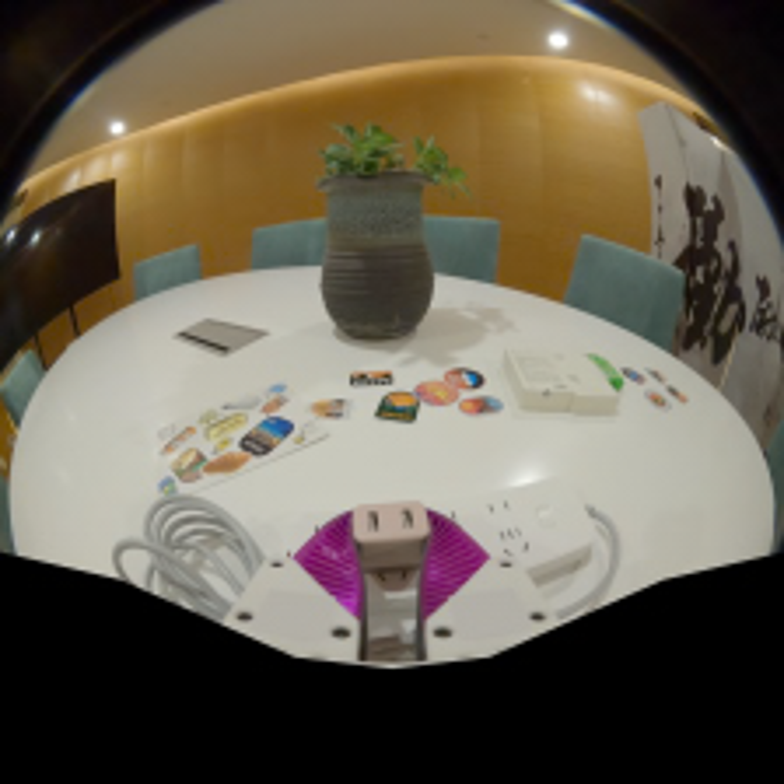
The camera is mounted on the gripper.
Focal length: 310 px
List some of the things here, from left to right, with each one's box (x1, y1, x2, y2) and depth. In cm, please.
- coiled gray cable: [112, 497, 262, 620], 17.8 cm
- teal chair: [133, 245, 203, 301], 130.0 cm
- sticker sheet: [158, 385, 329, 494], 31.6 cm
- gray notebook: [175, 318, 266, 357], 56.8 cm
- teal chair: [252, 217, 326, 270], 141.1 cm
- dark ceramic vase: [318, 172, 434, 340], 43.1 cm
- green plant: [318, 122, 469, 196], 33.6 cm
- round colorful sticker: [413, 382, 458, 406], 38.4 cm
- teal chair: [424, 217, 500, 284], 125.2 cm
- round colorful sticker: [444, 368, 486, 388], 42.1 cm
- round colorful sticker: [458, 396, 504, 416], 36.4 cm
- coiled gray cable: [556, 504, 620, 620], 18.3 cm

